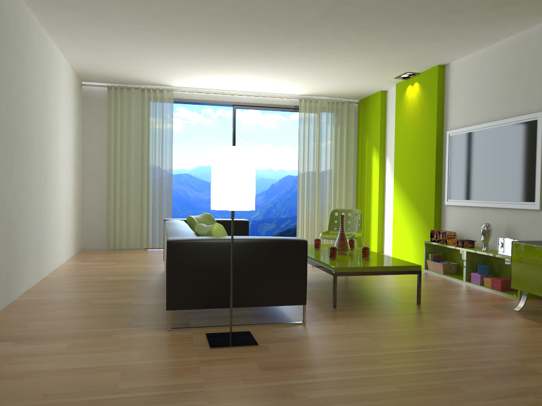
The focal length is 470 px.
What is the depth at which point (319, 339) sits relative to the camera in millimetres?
3085

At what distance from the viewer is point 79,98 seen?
712 centimetres

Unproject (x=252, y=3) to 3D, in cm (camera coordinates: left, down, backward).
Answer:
(16, -177, -416)

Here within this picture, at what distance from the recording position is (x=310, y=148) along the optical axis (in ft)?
26.7

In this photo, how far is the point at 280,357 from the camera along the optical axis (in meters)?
2.75

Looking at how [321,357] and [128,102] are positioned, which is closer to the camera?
[321,357]

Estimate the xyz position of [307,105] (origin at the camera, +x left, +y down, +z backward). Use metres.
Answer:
(-0.63, -1.67, -8.09)

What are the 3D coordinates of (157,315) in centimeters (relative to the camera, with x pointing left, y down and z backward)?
(87, 87, -360)

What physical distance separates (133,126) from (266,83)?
2.21m

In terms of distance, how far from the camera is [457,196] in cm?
571

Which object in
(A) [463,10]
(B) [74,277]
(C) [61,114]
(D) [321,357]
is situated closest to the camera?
(D) [321,357]

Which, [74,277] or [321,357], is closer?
[321,357]

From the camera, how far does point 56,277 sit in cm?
506

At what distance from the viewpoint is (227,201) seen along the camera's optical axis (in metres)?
2.89

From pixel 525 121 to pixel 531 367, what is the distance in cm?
286

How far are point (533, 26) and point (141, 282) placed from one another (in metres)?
4.69

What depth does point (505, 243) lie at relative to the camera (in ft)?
15.4

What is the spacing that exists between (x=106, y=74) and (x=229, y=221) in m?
3.07

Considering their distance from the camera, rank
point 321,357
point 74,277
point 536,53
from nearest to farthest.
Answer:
point 321,357, point 536,53, point 74,277

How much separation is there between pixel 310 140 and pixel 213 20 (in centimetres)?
383

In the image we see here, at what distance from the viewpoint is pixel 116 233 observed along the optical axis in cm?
741

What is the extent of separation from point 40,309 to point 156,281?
137 centimetres

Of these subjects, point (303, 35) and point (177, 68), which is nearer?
point (303, 35)
